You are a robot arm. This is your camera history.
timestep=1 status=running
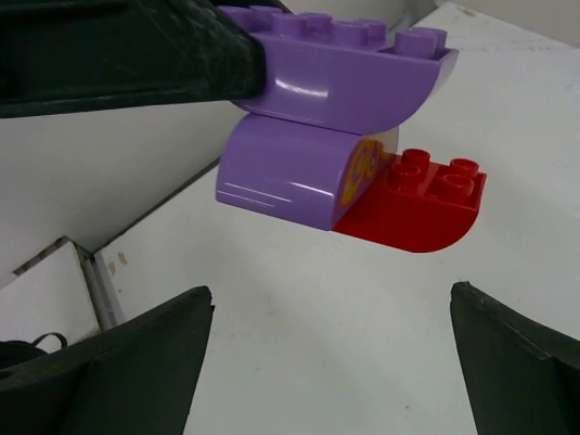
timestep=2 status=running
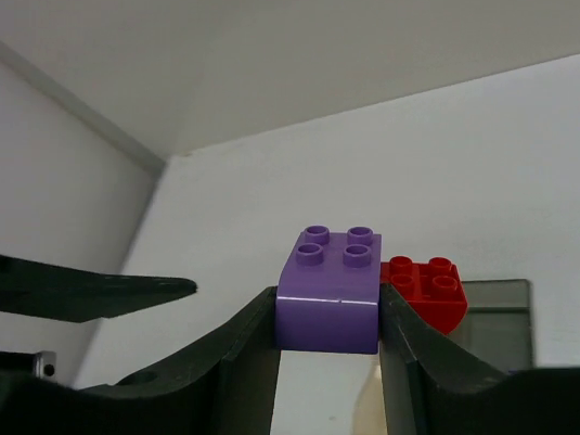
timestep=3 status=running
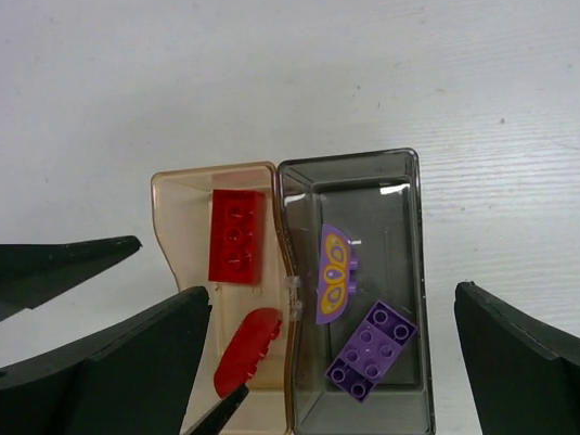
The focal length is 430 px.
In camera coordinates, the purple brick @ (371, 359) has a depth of 28 cm.
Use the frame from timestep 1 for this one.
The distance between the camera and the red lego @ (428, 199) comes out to 12 cm.
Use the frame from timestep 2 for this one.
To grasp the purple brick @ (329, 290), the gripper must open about 3 cm.
